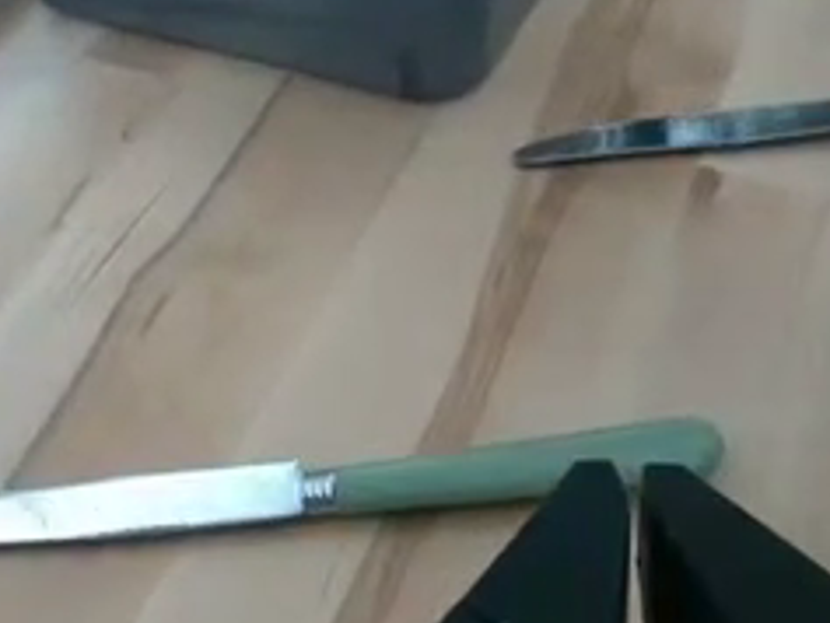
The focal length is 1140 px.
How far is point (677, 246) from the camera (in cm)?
34.0
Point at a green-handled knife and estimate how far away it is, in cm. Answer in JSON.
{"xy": [211, 498], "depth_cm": 28.4}
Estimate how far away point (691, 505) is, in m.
0.093
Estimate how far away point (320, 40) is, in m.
0.375
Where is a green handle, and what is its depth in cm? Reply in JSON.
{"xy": [499, 474], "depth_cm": 28.3}
